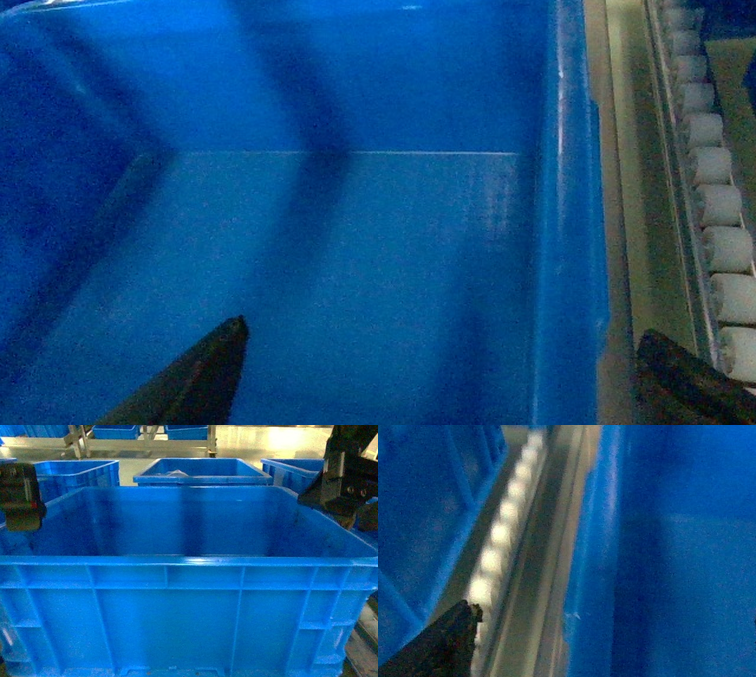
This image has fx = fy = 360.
Q1. Estimate the straight-line distance from the gripper tips to the roller rail near <505, 537>. Reply in plain English.
A1. Approximately 32.0 centimetres.

